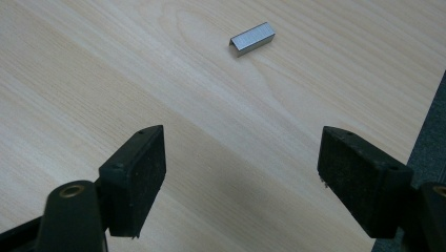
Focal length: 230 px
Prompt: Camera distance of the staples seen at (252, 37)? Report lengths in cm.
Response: Around 17.4 cm.

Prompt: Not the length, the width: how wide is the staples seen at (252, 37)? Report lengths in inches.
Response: It measures about 0.6 in.

